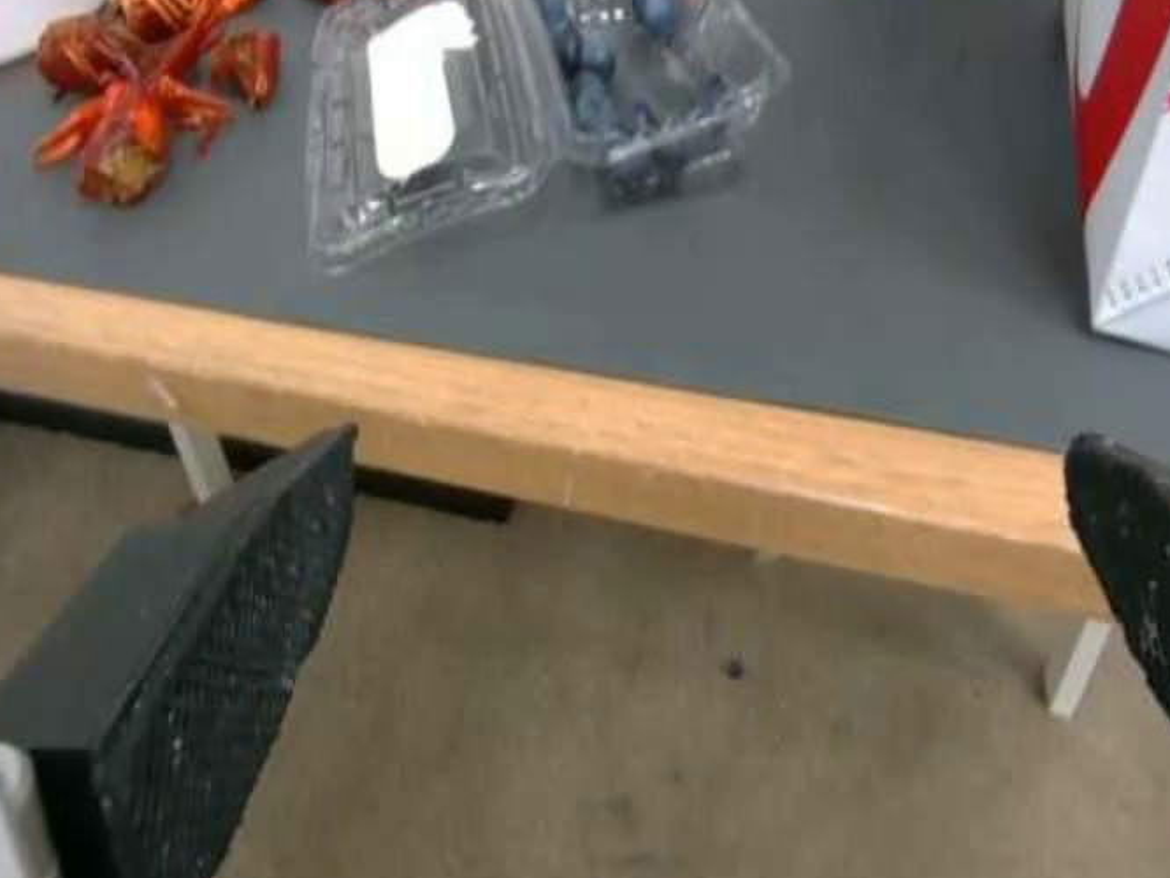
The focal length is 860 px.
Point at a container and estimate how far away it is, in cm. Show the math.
Location: (441, 93)
Edges: (308, 133), (761, 30)
Span in the image = √((761 - 308)² + (133 - 30)²) = 465 px
Actual span ≈ 21.3 cm
Distance from the camera = focal length × actual span / span in the image = 860 × 21.3 / 465 = 39.4 cm
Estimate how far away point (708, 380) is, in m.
0.30
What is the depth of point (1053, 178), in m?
0.39
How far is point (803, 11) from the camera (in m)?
0.53
